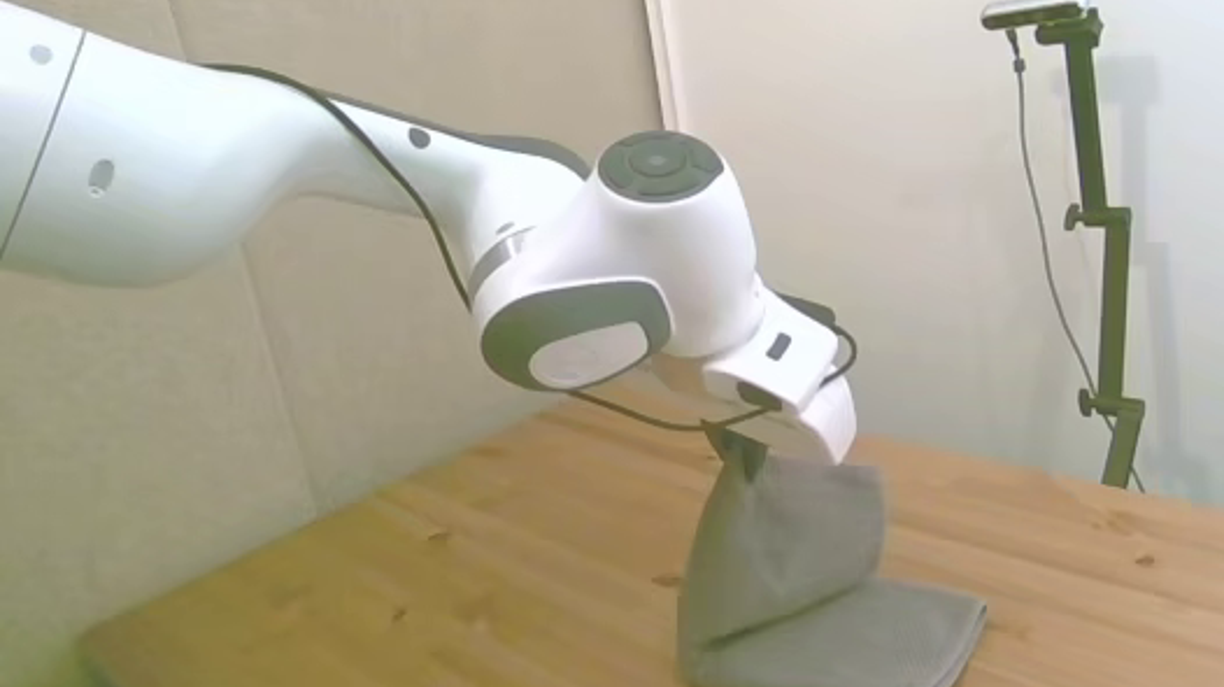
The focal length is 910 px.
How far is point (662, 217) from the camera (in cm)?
50.3
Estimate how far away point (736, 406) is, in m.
0.657
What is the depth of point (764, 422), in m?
0.654
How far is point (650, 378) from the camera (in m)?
0.693
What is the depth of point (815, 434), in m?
0.617
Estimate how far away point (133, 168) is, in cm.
37.5
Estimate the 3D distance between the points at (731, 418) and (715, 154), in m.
0.225
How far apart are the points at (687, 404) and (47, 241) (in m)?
0.416
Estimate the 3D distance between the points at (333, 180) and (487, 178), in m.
0.090
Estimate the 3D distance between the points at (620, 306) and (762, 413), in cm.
17.3
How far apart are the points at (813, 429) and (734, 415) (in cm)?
7.8
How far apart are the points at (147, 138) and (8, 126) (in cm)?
4.5
